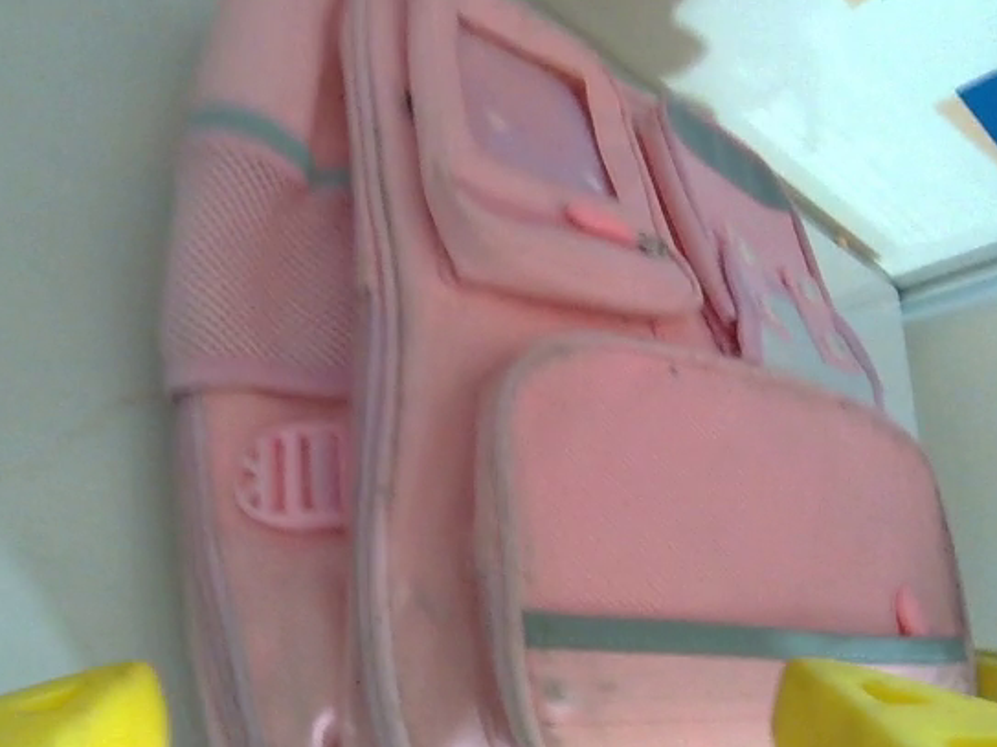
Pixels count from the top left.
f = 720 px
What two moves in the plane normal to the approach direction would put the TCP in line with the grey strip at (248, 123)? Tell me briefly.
Go 71 millimetres left and 61 millimetres up.

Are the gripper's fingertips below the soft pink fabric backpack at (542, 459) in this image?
Yes.

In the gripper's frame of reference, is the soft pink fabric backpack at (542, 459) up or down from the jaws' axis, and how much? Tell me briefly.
Move 23 millimetres down.

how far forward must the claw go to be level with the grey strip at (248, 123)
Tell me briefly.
187 millimetres along the approach axis.

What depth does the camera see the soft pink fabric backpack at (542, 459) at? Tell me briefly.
203 millimetres.

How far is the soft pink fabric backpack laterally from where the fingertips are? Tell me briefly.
About 22 millimetres right, I think.

